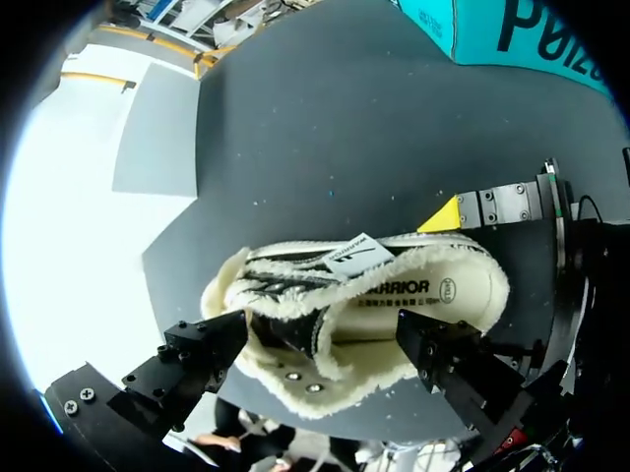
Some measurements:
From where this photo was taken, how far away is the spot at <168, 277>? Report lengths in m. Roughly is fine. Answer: The depth is 0.34 meters.
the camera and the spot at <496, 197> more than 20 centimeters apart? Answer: no
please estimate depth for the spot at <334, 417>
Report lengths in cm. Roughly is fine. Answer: Roughly 19 centimeters.
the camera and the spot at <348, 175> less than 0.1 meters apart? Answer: no
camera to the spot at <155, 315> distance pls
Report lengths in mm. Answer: Its depth is about 430 millimeters.
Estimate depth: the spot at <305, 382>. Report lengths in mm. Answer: Approximately 103 millimeters.
